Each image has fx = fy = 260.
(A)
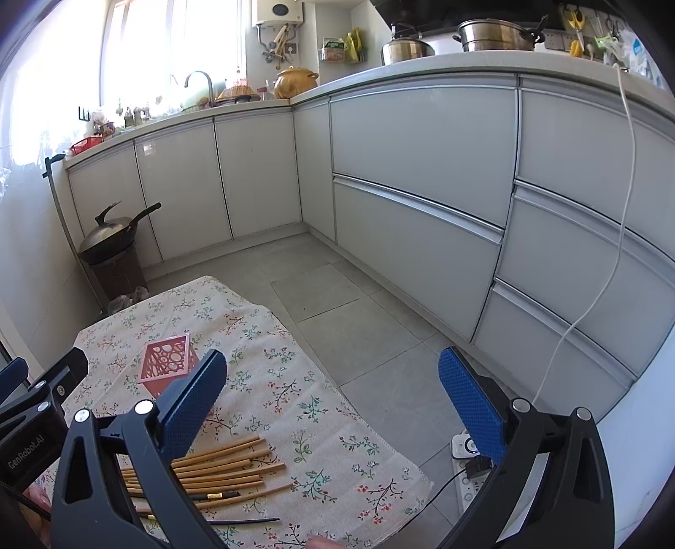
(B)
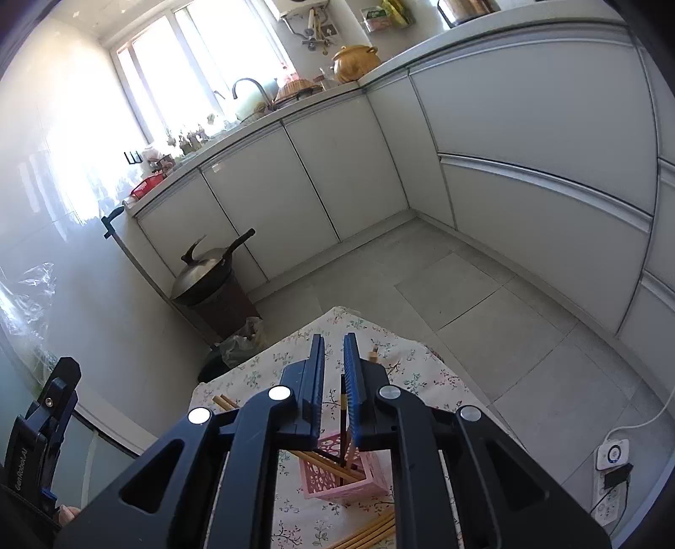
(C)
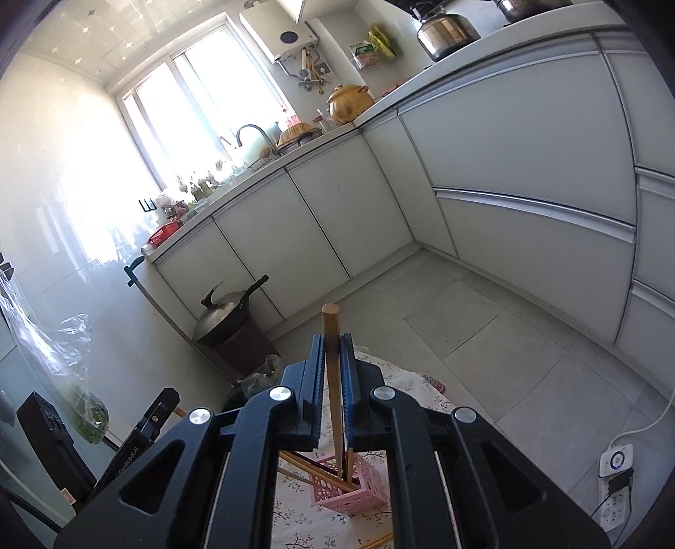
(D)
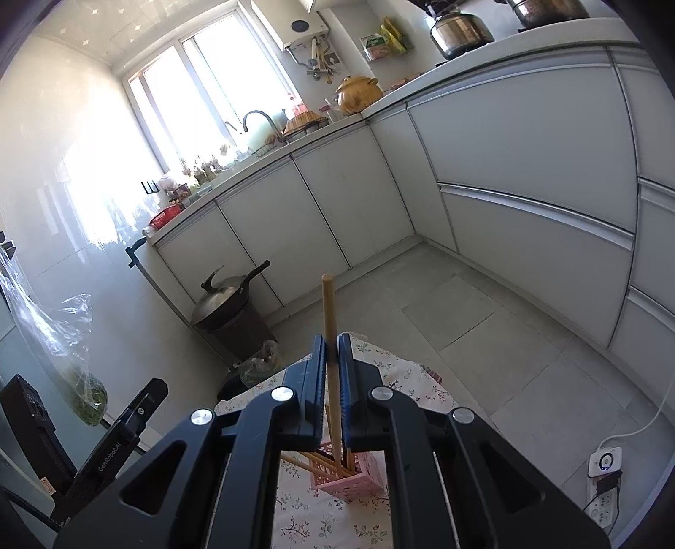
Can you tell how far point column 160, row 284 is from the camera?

About 1.026 meters

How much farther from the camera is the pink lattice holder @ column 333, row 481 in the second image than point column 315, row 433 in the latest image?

0.190 meters

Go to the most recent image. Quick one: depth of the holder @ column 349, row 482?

About 0.261 meters

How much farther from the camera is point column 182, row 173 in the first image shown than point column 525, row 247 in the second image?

0.411 meters

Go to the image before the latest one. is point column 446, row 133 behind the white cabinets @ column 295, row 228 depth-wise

No

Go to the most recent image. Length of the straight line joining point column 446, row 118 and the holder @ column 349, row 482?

About 0.858 meters

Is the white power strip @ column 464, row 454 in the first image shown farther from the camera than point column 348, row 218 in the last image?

No

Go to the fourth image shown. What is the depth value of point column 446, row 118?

About 0.596 meters

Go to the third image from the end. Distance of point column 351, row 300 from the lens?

About 1.051 meters

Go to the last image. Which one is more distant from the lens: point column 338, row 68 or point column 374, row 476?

Point column 338, row 68

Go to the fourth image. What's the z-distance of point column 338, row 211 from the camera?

About 1.234 meters

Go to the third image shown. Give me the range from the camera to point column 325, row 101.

About 1.468 meters

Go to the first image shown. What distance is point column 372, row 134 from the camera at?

About 0.712 meters

